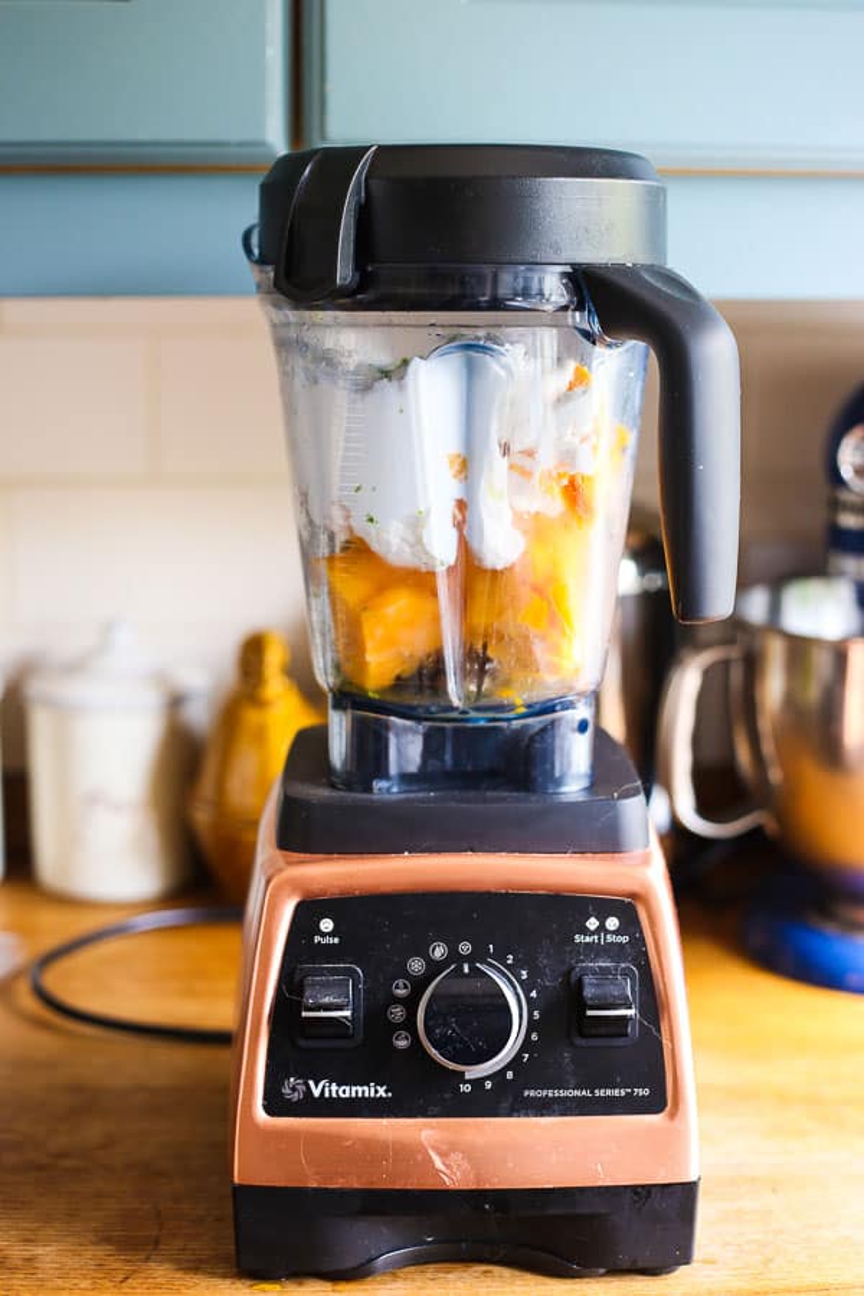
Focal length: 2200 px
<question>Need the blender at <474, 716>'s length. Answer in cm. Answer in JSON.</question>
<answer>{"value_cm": 44}</answer>
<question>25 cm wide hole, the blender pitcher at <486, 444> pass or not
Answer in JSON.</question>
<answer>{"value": true}</answer>
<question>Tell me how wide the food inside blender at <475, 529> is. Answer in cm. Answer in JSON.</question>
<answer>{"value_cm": 12}</answer>
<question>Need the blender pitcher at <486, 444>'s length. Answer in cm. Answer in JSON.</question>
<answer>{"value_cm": 26}</answer>
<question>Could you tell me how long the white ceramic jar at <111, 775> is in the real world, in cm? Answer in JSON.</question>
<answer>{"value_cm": 16}</answer>
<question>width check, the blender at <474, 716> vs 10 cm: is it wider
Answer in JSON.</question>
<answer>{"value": true}</answer>
